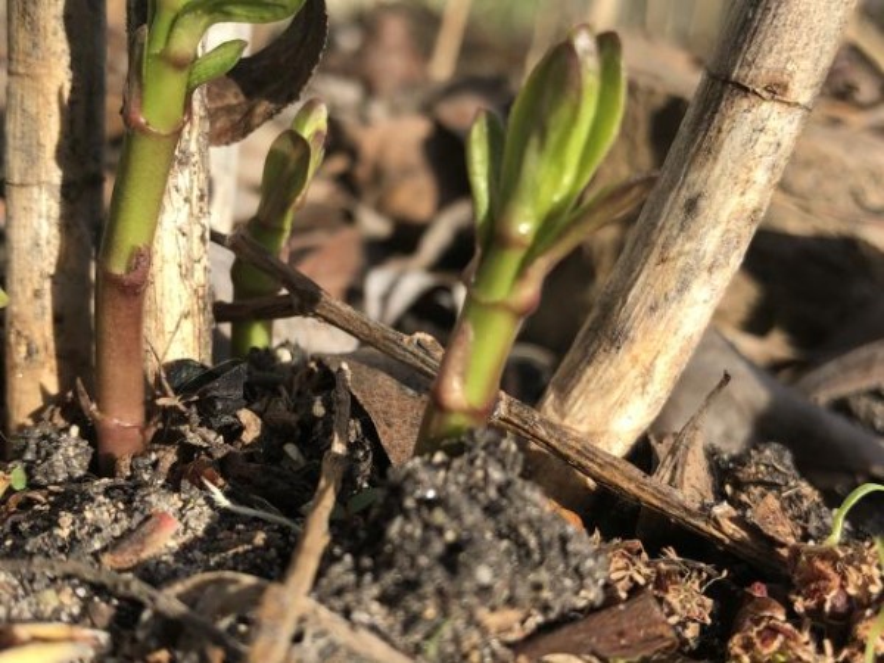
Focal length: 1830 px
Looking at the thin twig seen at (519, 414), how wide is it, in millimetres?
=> 3 millimetres
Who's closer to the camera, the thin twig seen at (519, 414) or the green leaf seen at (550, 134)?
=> The green leaf
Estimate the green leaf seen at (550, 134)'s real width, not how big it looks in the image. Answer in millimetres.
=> 8 millimetres
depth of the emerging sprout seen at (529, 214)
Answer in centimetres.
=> 20.0 centimetres
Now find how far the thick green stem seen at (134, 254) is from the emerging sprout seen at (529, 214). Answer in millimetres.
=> 55 millimetres
